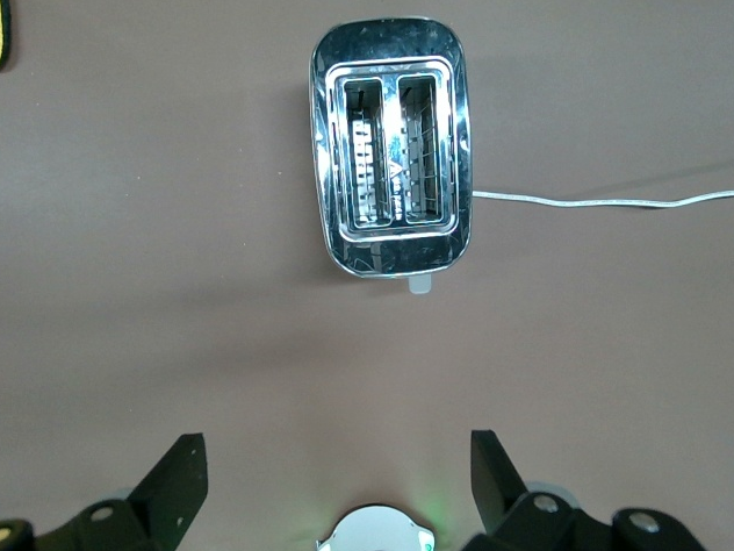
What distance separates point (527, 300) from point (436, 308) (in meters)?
0.14

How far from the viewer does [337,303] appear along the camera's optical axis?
25.70 inches

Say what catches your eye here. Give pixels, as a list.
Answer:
- white cord (599,201)

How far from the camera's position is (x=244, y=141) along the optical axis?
606 millimetres

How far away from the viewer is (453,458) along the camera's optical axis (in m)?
0.70

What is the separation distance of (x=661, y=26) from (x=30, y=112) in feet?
2.78

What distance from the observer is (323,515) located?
71.6 centimetres

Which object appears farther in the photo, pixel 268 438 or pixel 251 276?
pixel 268 438

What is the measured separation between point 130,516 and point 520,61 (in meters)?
0.66

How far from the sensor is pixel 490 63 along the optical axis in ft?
1.97

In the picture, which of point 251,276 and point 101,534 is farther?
point 251,276

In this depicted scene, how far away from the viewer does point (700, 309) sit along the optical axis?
0.67 meters

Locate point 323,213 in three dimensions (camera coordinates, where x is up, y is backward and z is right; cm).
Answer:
(6.3, -45.3, -4.4)

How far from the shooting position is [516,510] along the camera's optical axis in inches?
4.08

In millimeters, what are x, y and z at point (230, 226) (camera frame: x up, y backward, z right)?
(69, -627, -190)

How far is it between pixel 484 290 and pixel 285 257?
292 millimetres

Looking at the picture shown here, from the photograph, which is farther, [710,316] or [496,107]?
[710,316]

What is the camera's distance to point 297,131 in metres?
0.61
